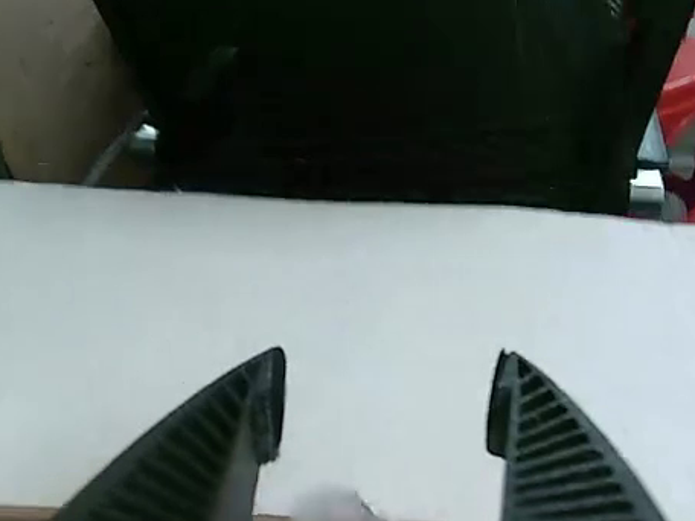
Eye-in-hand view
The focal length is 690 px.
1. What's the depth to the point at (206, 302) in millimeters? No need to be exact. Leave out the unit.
370
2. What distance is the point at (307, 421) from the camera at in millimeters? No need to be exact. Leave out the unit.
304
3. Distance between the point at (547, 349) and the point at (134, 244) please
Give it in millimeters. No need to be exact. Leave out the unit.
244
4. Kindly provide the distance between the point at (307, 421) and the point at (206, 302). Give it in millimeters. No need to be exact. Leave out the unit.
101
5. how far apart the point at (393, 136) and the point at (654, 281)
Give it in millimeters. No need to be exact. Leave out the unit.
251
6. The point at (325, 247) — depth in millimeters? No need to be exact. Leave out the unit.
402
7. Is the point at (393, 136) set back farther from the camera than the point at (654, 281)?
Yes.
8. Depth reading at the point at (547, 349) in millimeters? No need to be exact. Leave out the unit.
332
